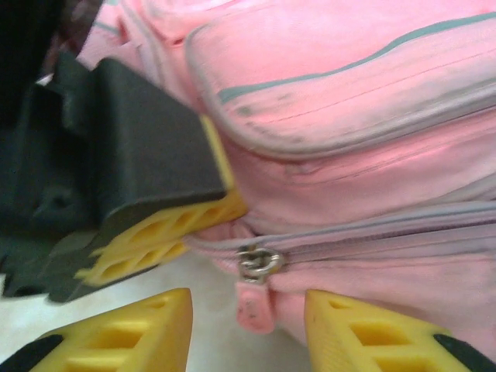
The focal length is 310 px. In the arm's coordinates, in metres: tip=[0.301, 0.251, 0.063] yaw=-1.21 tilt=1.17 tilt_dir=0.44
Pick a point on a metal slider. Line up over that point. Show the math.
Metal slider: at (260, 263)
Where the gripper would land: (264, 336)
Offset right in the picture: about 0.002 m
Offset up in the picture: about 0.015 m
Picture right, in the arm's axes = (cos(yaw), sin(yaw)) = (cos(-1.21), sin(-1.21)) = (0.353, -0.936)
Picture up, in the arm's axes = (-sin(yaw), cos(yaw)) = (0.936, 0.353)
Move = offset right * picture right + offset up * picture up = 0.002 * (0.353, -0.936) + 0.015 * (0.936, 0.353) = (0.015, 0.003) m
Target = tip + move = (0.301, 0.251) + (0.015, 0.003) = (0.316, 0.254) m
Distance to move = sqrt(0.015^2 + 0.003^2) = 0.015 m
Lined up to begin with (within 0.02 m)? 0.015 < 0.02, so yes
